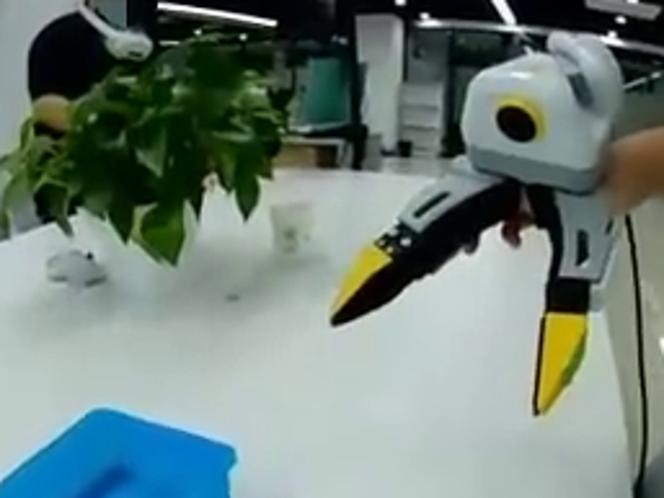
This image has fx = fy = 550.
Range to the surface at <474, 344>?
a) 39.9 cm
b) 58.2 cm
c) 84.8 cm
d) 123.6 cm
b
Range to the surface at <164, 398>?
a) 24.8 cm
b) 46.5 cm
b
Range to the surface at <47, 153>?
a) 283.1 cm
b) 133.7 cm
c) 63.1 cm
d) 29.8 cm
c
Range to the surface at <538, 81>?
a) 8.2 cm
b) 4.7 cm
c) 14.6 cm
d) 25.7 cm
d
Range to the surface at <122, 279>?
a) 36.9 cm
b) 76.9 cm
b
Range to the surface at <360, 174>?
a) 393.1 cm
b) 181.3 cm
b
